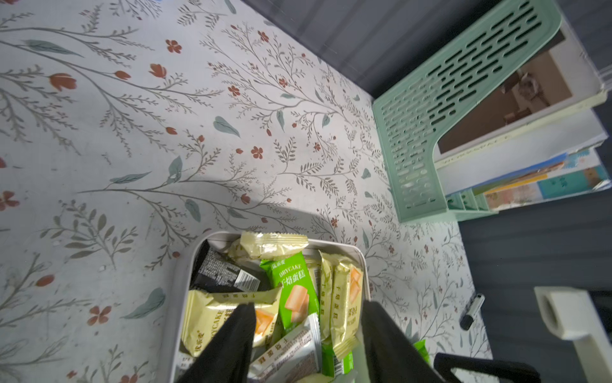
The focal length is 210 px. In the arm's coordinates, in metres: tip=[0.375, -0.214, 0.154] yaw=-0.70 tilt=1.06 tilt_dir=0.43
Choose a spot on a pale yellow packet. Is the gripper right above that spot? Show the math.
Pale yellow packet: at (212, 315)
Where the gripper would land: (228, 307)
Offset right in the picture ~ -0.010 m
Offset up in the picture ~ -0.006 m
Picture right, in the arm's axes = (cos(yaw), sin(yaw)) = (cos(-0.70), sin(-0.70)) = (0.765, -0.644)
Picture up, in the arm's axes = (-sin(yaw), cos(yaw)) = (0.644, 0.765)
Move = offset right * picture right + offset up * picture up = -0.010 * (0.765, -0.644) + (-0.006) * (0.644, 0.765) = (-0.012, 0.002) m
Target = tip + move = (0.375, -0.214) + (-0.012, 0.002) = (0.363, -0.212) m
Distance to move = sqrt((-0.012)**2 + 0.002**2) = 0.012 m
Lined up (within 0.02 m)? 0.012 < 0.02, so yes
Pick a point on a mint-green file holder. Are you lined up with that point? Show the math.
Mint-green file holder: at (410, 132)
Where the gripper would land: (228, 307)
Offset right in the picture ~ 0.299 m
Offset up in the picture ~ 0.275 m
Picture right, in the arm's axes = (cos(yaw), sin(yaw)) = (cos(-0.70), sin(-0.70)) = (0.765, -0.644)
Picture up, in the arm's axes = (-sin(yaw), cos(yaw)) = (0.644, 0.765)
Move = offset right * picture right + offset up * picture up = 0.299 * (0.765, -0.644) + 0.275 * (0.644, 0.765) = (0.406, 0.018) m
Target = tip + move = (0.375, -0.214) + (0.406, 0.018) = (0.781, -0.196) m
Distance to move = sqrt(0.406**2 + 0.018**2) = 0.406 m
Lined up (within 0.02 m)? 0.406 >= 0.02, so no
